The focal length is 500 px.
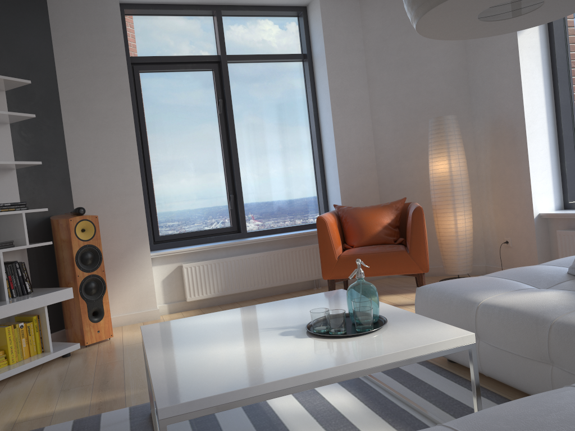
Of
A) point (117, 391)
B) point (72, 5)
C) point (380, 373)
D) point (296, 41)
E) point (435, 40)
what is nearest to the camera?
point (380, 373)

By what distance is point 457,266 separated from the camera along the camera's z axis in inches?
178

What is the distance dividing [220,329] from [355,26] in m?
4.02

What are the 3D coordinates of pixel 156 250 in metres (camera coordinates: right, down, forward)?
(-1.28, 0.34, 4.88)

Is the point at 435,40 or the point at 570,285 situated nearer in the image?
the point at 570,285

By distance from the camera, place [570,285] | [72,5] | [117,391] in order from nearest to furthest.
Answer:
[570,285] → [117,391] → [72,5]

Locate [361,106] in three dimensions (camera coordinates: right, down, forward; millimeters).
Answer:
(780, -1145, 5221)

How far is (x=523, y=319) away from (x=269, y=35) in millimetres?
4250

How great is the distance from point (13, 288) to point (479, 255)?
4.07m

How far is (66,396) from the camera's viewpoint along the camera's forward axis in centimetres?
284

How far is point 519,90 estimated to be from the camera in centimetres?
424

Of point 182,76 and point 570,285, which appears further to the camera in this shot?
point 182,76

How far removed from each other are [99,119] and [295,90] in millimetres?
2124

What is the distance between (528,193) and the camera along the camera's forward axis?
4279 mm

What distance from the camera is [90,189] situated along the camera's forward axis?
14.3 ft

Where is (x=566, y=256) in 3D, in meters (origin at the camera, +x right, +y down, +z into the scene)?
(2.26, 0.33, 4.05)

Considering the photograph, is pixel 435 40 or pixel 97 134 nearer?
pixel 97 134

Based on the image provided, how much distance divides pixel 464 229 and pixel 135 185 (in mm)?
2988

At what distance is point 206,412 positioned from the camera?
4.74ft

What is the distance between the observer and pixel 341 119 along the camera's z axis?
5147 mm

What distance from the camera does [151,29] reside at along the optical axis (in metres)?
4.98

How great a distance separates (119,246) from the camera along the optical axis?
4.45 m

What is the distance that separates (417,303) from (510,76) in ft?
8.52
